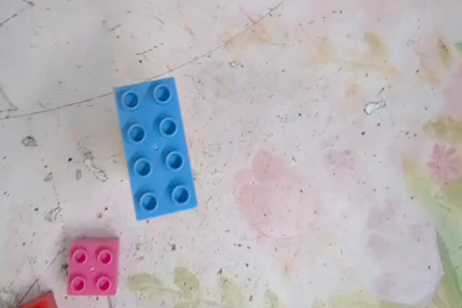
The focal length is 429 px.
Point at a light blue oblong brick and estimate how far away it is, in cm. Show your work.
Pixel: (155, 145)
Edges: (126, 154), (186, 143)
Size in the image = sqrt((186 - 126)^2 + (154 - 143)^2) = 61 px
Physical size ≈ 3.1 cm
Distance = focal length * physical size / size in the image = 429 * 3.1 / 61 = 21.8 cm
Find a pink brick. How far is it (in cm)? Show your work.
Pixel: (93, 266)
Edges: (68, 266), (118, 268)
Size in the image = sqrt((118 - 68)^2 + (268 - 266)^2) = 50 px
Physical size ≈ 3.2 cm
Distance = focal length * physical size / size in the image = 429 * 3.2 / 50 = 27.5 cm
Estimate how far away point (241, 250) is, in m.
0.313
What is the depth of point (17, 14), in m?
0.306
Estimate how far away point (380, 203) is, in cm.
32.9
